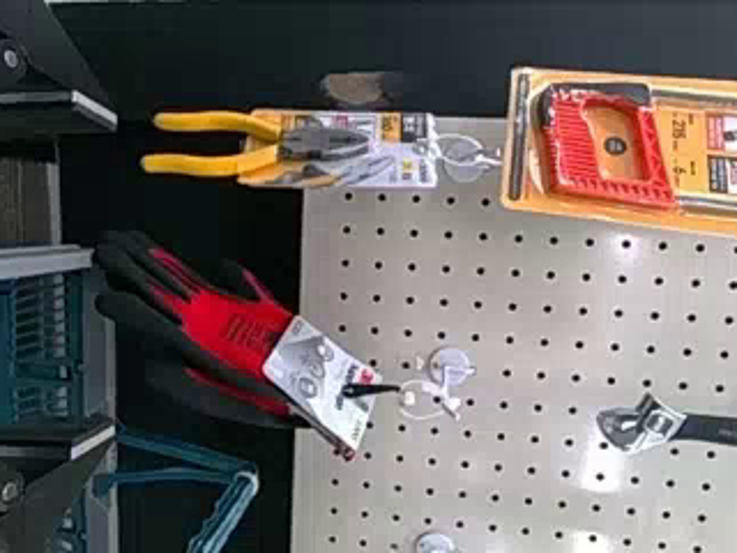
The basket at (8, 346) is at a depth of 34.0 cm.
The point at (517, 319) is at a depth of 43.5 cm.
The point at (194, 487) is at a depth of 50.2 cm.
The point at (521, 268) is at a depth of 43.0 cm.
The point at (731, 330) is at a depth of 42.2 cm.
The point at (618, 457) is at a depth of 44.2 cm.
